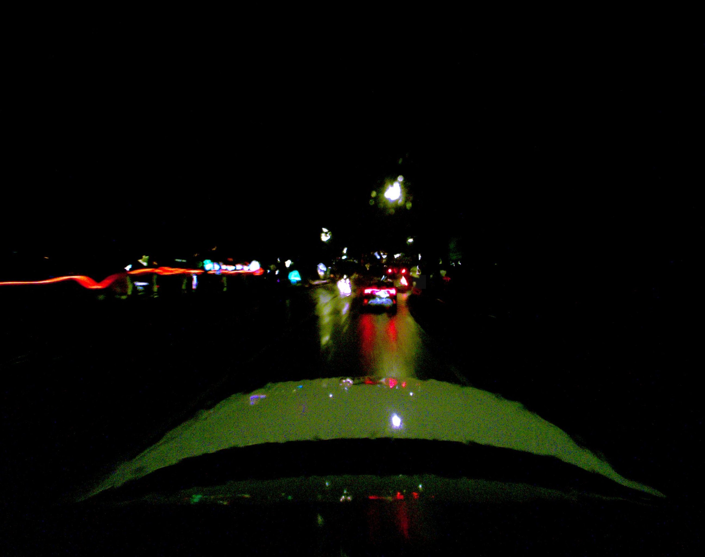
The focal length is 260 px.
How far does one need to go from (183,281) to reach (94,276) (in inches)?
560

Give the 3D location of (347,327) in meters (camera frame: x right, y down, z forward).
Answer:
(-0.33, 1.57, 8.35)

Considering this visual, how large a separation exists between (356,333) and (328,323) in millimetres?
2175

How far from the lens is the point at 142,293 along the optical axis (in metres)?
15.3

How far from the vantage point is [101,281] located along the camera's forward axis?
32.9 meters

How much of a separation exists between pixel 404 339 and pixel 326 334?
7.00 feet

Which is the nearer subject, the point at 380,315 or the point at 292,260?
the point at 380,315

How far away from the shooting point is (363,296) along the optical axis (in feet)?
41.7

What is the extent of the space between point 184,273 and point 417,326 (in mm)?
43281

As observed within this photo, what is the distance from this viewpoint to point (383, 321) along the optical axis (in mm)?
12416

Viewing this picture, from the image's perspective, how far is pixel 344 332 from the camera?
7698 millimetres

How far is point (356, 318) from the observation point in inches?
407

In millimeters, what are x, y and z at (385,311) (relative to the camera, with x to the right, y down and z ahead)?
(1348, 1628, 12569)

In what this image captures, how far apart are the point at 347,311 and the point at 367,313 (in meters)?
0.94

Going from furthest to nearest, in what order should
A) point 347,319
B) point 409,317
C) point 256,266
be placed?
point 256,266
point 409,317
point 347,319

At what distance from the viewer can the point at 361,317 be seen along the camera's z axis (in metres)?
10.6

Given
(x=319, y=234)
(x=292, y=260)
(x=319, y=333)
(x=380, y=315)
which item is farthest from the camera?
(x=319, y=234)

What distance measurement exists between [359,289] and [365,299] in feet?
1.81

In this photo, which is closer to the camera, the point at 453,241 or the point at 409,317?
the point at 453,241

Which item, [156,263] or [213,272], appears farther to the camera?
[213,272]

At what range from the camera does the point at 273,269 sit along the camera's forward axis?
26.0m

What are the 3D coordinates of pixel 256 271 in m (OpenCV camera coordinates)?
(-17.80, -0.91, 46.68)

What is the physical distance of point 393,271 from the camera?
36730mm
